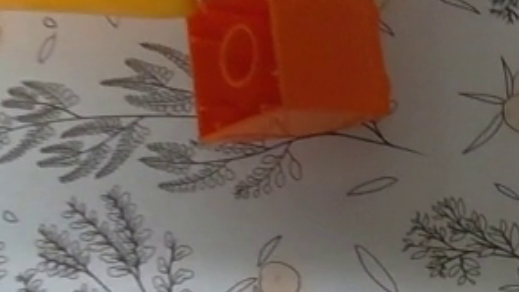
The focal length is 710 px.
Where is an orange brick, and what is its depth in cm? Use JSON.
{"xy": [287, 47], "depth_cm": 13.5}
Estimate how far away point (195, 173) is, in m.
0.167
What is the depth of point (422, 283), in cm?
15.2
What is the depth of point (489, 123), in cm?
15.3
